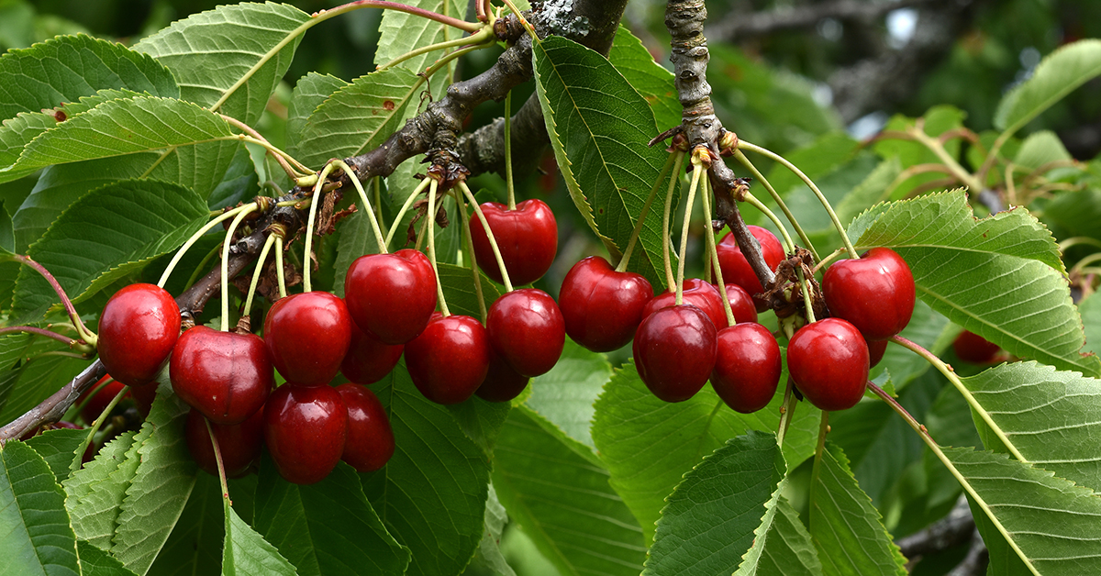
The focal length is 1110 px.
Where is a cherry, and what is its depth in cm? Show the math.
Pixel: (221, 373)
Endpoints: (172, 350), (266, 395)
Size in pixels = sqrt((266 - 172)**2 + (395 - 350)**2) = 104 px
Physical size ~ 2.2 cm
Depth = focal length * physical size / size in pixels = 1110 * 2.2 / 104 = 23.5 cm
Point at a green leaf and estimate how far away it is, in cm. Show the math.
Pixel: (601, 144)
Endpoints: (557, 37), (659, 285)
Size in pixels = sqrt((659 - 557)**2 + (285 - 37)**2) = 268 px
Physical size ~ 6.5 cm
Depth = focal length * physical size / size in pixels = 1110 * 6.5 / 268 = 26.9 cm
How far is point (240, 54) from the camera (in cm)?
31.1
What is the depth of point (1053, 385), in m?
0.26
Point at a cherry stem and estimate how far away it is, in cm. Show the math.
Pixel: (961, 390)
Endpoints: (896, 334), (1028, 460)
Size in pixels = sqrt((1028 - 896)**2 + (460 - 334)**2) = 182 px
Physical size ~ 4.4 cm
Depth = focal length * physical size / size in pixels = 1110 * 4.4 / 182 = 26.8 cm
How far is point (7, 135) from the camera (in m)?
0.28
